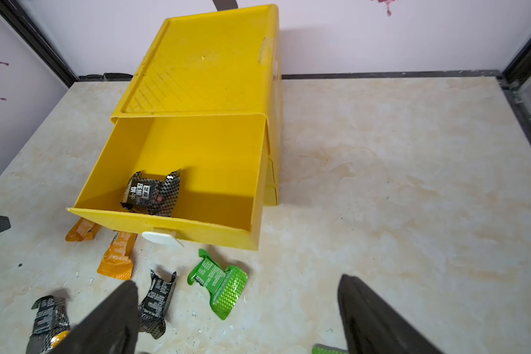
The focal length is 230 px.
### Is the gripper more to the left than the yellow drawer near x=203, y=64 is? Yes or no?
No.

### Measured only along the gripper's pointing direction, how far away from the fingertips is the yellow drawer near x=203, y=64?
26.2 centimetres.

